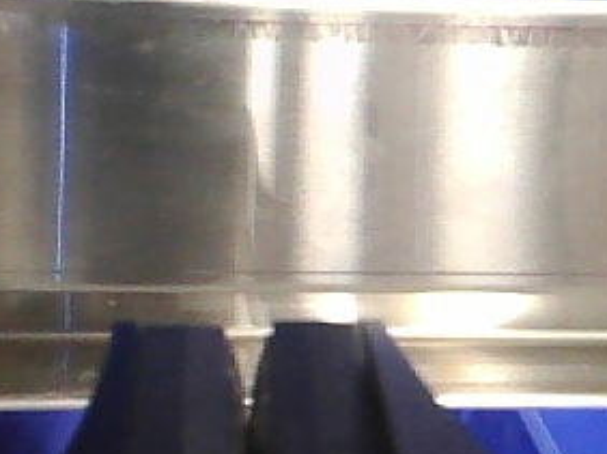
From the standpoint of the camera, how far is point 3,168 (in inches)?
8.96

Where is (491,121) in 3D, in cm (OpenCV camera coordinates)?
(4.1, -2.3, 23.7)

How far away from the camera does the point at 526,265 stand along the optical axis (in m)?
0.253

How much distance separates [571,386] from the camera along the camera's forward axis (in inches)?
10.47

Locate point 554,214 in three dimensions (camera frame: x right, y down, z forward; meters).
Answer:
(0.056, -0.003, 0.246)

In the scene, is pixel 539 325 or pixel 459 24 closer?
pixel 459 24

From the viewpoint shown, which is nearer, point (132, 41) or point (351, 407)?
point (351, 407)

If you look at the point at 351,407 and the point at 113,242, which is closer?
the point at 351,407

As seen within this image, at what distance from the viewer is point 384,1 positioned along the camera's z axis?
22.8 cm

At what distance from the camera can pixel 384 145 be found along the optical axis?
237 mm

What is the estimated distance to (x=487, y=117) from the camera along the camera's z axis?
23.6 centimetres

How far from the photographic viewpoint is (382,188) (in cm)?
24.0

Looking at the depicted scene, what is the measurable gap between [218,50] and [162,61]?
1.2 centimetres

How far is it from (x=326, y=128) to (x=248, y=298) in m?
0.044

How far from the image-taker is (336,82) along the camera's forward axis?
231 millimetres

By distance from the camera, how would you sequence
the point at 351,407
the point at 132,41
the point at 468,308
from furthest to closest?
the point at 468,308
the point at 132,41
the point at 351,407

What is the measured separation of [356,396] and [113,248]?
0.146 metres

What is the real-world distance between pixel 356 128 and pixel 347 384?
138 millimetres

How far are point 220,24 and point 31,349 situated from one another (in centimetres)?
8.9

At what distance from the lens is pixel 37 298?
0.243 meters

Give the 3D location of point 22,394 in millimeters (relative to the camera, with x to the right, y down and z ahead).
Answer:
(-65, 38, 249)

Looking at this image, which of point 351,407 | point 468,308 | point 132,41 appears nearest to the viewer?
point 351,407
